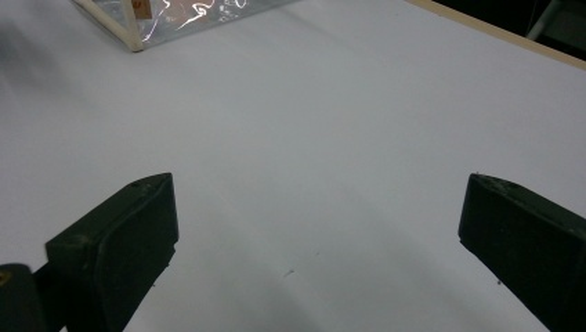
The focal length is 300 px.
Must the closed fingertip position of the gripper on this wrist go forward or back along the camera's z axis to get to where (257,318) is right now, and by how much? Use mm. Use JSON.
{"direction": "forward", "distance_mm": 30}

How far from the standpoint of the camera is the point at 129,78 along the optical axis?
257 mm

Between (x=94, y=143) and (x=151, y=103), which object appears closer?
(x=94, y=143)

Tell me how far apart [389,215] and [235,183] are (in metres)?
0.098

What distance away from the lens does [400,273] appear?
0.162 metres

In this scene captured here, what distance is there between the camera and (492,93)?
28.1 cm

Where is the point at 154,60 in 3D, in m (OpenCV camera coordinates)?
(-0.128, -0.098, 0.277)

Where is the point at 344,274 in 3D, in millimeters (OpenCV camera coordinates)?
(28, 58, 160)

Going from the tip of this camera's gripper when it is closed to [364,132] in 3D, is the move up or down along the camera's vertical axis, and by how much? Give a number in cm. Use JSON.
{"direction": "up", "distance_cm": 3.2}

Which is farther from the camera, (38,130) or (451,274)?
(38,130)

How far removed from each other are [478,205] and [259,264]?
11.2cm

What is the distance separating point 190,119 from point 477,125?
23.3 cm

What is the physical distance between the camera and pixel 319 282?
156 mm

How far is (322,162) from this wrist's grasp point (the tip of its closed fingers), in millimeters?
98

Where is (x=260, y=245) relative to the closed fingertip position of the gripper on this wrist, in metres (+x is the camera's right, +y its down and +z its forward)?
(-0.027, 0.038, 0.054)

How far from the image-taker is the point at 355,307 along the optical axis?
0.489 ft

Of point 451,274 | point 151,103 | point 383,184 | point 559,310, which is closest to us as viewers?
point 559,310

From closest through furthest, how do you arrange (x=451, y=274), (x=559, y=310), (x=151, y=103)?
(x=559, y=310)
(x=451, y=274)
(x=151, y=103)

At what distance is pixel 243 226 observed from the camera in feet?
0.571

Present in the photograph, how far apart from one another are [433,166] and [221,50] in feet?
0.725

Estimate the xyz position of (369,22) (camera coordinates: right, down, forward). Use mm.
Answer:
(93, -172, 362)

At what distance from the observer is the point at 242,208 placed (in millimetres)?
182

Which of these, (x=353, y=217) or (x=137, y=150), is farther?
(x=137, y=150)

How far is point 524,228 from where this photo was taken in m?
0.070

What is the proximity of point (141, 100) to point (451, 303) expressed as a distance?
9.93 inches

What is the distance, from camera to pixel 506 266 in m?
0.075

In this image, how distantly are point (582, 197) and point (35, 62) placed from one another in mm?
443
